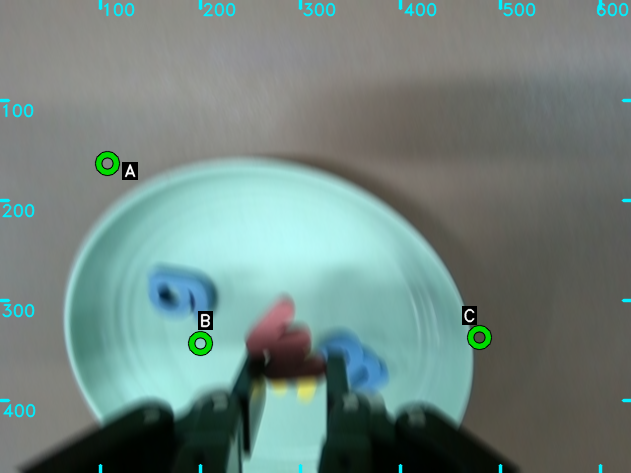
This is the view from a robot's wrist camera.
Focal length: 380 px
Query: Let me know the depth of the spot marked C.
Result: 19.9 centimeters
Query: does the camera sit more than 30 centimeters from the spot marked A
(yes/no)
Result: no
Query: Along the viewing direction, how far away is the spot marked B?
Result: 21.2 centimeters
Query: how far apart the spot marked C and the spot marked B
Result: 15.0 centimeters
